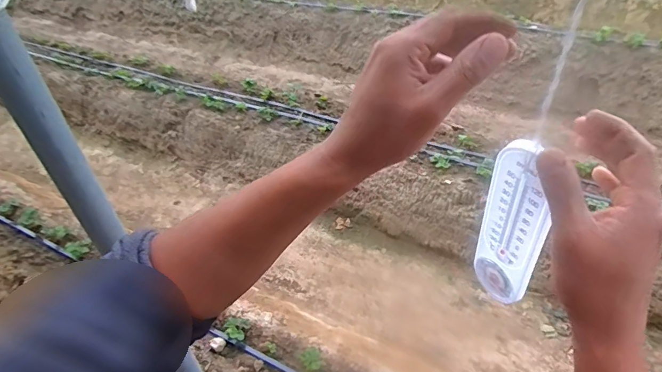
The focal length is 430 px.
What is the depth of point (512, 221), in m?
0.438
